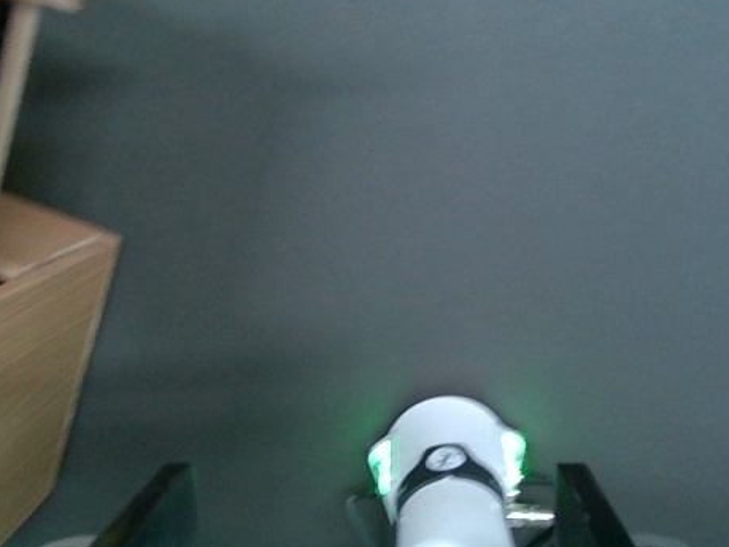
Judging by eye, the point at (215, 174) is 26.8 inches from the camera.
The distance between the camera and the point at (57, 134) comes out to 26.7 inches.
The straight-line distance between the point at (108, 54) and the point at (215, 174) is 6.3 inches.
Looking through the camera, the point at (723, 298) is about 27.2 inches away.
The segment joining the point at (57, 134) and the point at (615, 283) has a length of 25.3 inches.
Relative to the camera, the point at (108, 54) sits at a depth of 25.6 inches.
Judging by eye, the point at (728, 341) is 27.8 inches from the camera.
